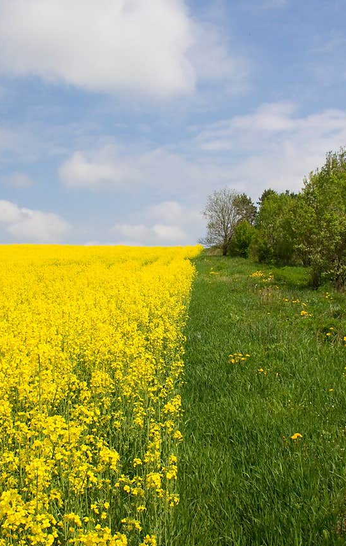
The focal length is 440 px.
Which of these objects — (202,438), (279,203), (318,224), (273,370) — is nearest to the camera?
(202,438)

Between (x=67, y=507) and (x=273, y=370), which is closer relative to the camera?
(x=67, y=507)

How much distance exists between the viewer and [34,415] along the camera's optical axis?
4243mm

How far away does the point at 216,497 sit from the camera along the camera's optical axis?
140 inches

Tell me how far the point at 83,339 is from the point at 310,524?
4.77 meters

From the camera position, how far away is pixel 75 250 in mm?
47863

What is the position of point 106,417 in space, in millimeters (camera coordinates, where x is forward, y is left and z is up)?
(4607, 709, -1549)

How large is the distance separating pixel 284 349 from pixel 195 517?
15.6ft

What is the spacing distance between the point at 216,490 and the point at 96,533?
5.60 feet

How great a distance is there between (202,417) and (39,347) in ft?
7.57

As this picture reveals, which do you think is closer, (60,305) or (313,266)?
(60,305)

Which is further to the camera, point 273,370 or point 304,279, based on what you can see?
point 304,279

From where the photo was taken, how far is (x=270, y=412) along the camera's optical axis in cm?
514

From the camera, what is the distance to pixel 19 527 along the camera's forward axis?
283cm

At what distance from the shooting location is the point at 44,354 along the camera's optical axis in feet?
18.0

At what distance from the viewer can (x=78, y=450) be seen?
3654mm

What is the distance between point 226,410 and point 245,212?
2039 inches

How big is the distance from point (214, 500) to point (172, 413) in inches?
69.3

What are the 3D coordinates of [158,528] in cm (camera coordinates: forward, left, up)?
(290, 10, -177)

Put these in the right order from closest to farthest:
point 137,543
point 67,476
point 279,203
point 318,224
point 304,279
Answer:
point 137,543 < point 67,476 < point 318,224 < point 304,279 < point 279,203

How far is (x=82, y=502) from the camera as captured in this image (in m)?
3.39

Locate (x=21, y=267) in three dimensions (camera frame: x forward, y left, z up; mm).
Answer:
(25200, 8537, 241)

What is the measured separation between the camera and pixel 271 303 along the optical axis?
510 inches
